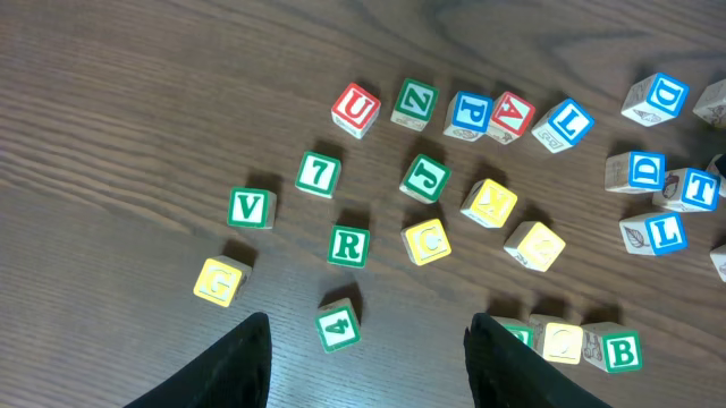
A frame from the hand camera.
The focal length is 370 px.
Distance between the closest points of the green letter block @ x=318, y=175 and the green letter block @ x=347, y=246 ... 2.3 cm
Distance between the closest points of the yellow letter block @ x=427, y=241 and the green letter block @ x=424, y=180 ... 1.3 cm
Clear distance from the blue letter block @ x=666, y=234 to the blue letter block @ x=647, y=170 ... 2.1 cm
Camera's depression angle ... 86°
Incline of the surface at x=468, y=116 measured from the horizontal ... 0°
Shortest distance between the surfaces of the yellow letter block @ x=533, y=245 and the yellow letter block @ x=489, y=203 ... 1.8 cm
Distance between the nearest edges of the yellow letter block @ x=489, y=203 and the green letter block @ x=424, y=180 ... 2.4 cm
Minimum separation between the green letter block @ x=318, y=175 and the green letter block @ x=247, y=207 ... 2.1 cm
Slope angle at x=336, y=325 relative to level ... 1°
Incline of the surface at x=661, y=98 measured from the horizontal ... 1°
